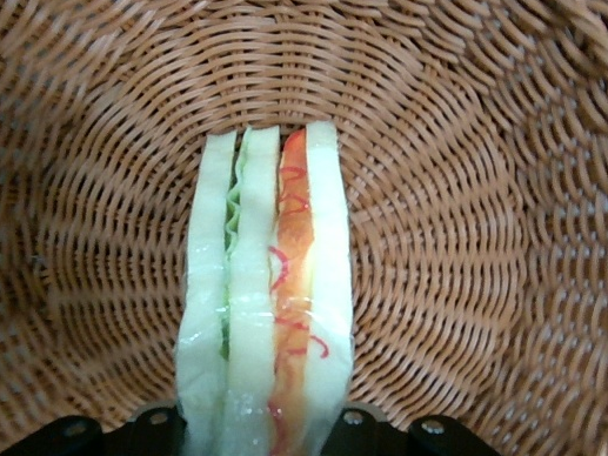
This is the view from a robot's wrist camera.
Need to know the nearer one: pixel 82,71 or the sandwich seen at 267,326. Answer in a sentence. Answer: The sandwich seen at 267,326 is closest.
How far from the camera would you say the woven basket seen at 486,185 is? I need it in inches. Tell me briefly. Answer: About 7.7 inches from the camera.
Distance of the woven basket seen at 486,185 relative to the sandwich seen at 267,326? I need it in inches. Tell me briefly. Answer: About 4.9 inches, straight-line.
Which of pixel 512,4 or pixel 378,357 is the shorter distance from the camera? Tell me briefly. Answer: pixel 512,4
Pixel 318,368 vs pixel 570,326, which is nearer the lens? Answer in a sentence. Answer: It's pixel 318,368.
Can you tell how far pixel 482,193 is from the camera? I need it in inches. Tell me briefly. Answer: Roughly 7.7 inches.
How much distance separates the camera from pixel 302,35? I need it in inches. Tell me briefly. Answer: Looks like 7.4 inches.
